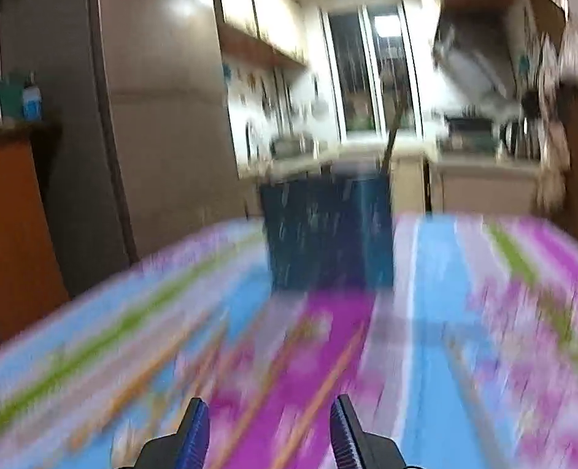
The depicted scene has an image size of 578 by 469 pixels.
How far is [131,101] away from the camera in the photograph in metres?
0.889

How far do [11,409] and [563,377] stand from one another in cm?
46.6

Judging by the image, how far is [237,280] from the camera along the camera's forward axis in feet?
1.666

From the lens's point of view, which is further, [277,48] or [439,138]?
[277,48]

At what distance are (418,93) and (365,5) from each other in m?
1.016

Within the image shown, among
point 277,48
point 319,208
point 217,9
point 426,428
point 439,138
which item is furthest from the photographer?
point 277,48

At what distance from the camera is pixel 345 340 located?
1.042 ft

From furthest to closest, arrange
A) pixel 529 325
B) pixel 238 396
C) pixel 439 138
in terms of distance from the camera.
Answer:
pixel 439 138 → pixel 529 325 → pixel 238 396

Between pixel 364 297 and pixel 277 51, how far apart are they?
2652 mm

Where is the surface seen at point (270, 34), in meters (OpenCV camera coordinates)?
(-0.103, -1.423, 2.389)

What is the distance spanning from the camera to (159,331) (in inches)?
14.87

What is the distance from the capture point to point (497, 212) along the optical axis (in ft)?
4.779

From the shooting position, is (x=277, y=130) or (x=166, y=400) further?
(x=277, y=130)

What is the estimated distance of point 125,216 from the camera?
2.945ft

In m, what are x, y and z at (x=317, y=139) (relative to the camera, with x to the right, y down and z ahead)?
(0.272, -0.907, 3.506)

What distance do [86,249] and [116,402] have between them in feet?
2.859

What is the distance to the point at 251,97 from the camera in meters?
2.991

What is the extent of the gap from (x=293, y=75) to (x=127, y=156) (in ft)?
9.436

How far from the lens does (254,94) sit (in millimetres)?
3042

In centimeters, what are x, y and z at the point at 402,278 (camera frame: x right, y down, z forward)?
(13.8, 5.0, 44.4)

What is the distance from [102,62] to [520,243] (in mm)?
983

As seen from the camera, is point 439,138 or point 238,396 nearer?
point 238,396

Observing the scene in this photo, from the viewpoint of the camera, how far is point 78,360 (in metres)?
0.331
